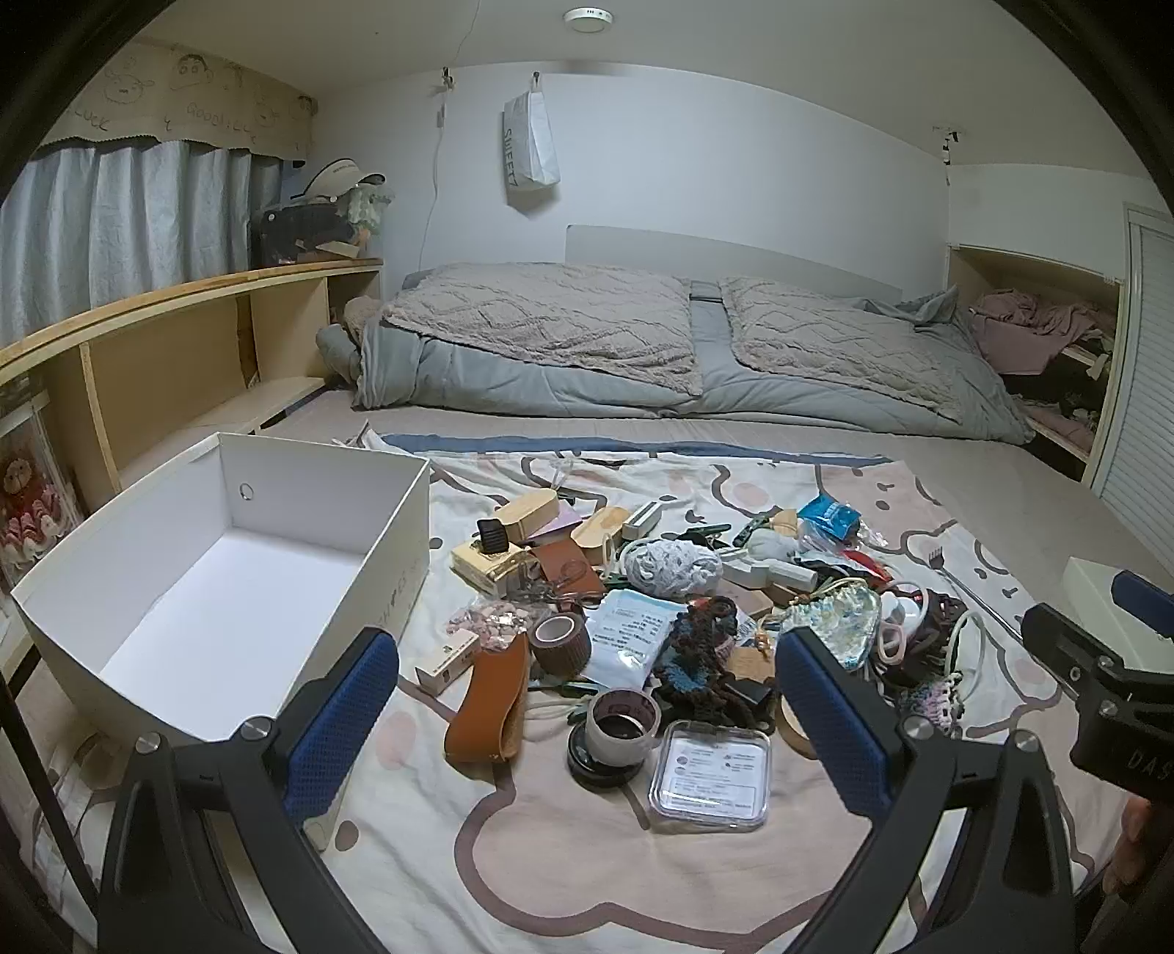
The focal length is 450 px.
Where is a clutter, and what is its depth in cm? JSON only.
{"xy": [661, 588], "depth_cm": 36.9}
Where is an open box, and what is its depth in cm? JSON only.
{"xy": [221, 558], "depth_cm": 36.2}
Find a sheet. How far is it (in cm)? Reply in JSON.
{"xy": [588, 845], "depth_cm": 19.7}
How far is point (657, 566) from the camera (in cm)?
37.1
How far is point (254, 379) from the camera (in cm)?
86.2
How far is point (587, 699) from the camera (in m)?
0.291
